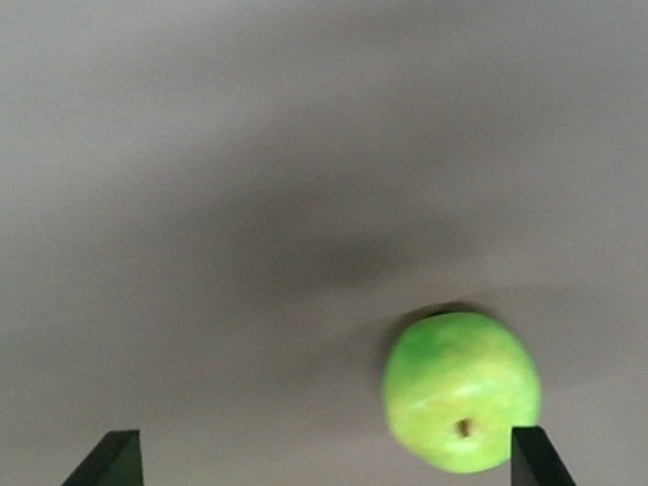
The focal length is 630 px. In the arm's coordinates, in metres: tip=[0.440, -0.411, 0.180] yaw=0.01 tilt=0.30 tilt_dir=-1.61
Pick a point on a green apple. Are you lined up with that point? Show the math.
Green apple: pixel (459, 379)
Going straight down, the gripper lands at: (348, 185)
Offset right in the image ≈ 0.054 m
Offset up in the image ≈ -0.083 m
Image right, in the arm's axes = (cos(yaw), sin(yaw)) = (cos(0.01), sin(0.01)) = (1.000, 0.010)
Image up, in the arm's axes = (-sin(yaw), cos(yaw)) = (-0.010, 1.000)
Move = offset right × image right + offset up × image up = 0.054 × (1.000, 0.010) + (-0.083) × (-0.010, 1.000) = (0.055, -0.082) m
New position = tip + move = (0.440, -0.411) + (0.055, -0.082) = (0.495, -0.493) m
Distance to move = √(0.055² + (-0.082)²) = 0.099 m
Lined up (within 0.02 m)? 0.099 ≥ 0.02, so no
